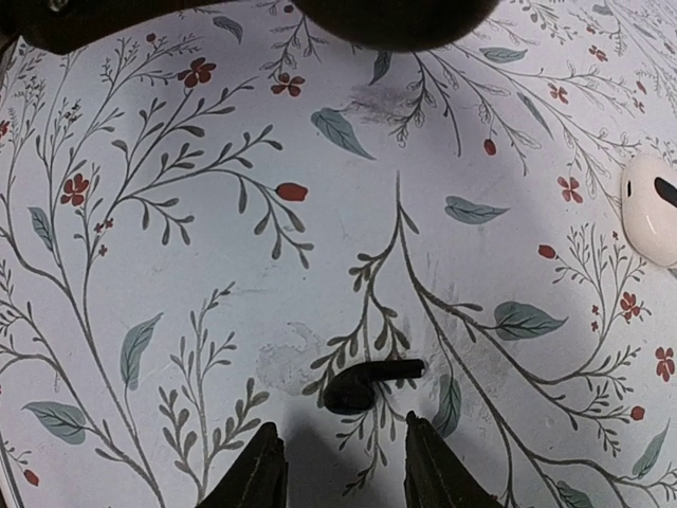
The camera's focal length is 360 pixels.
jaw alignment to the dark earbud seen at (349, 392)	Right 2 millimetres, then up 7 millimetres.
